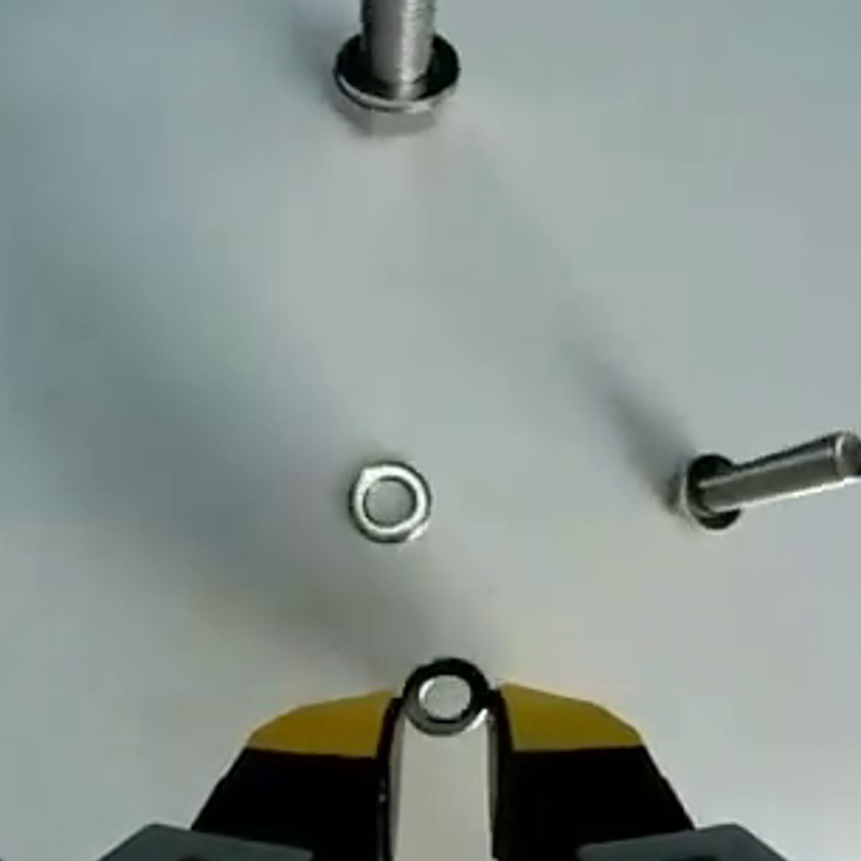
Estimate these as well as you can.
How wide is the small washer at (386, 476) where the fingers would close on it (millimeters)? 19
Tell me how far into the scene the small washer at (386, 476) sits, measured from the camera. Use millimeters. 138
